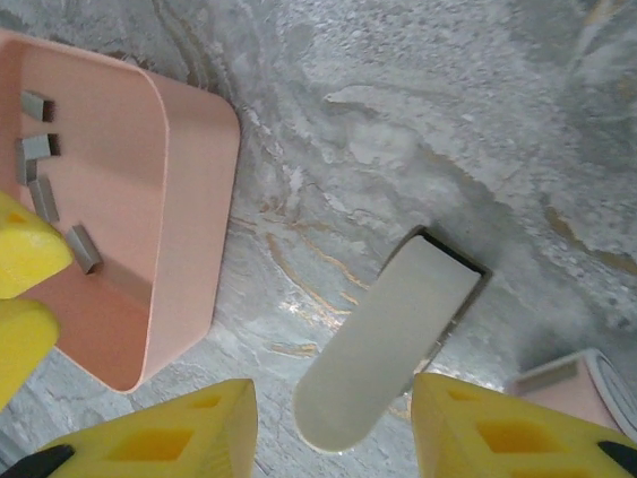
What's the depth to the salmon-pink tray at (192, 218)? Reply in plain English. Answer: In this image, the depth of the salmon-pink tray at (192, 218) is roughly 16.7 centimetres.
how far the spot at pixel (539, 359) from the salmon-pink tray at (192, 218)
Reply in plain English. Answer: The real-world distance between the spot at pixel (539, 359) and the salmon-pink tray at (192, 218) is approximately 12.9 centimetres.
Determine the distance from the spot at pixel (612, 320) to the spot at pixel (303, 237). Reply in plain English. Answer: The spot at pixel (303, 237) lies at a distance from the spot at pixel (612, 320) of about 10.7 centimetres.
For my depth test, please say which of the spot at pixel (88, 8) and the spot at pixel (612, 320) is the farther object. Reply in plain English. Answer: Of the pair the spot at pixel (88, 8) and the spot at pixel (612, 320), the one farther out is the spot at pixel (88, 8).
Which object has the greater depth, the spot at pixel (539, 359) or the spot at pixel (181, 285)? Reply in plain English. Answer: Looking at the spot at pixel (539, 359) and the spot at pixel (181, 285), the one further back is the spot at pixel (181, 285).
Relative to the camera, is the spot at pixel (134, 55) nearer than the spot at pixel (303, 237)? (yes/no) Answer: No
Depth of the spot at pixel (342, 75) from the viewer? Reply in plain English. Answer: The camera sees the spot at pixel (342, 75) at a depth of 15.5 centimetres.
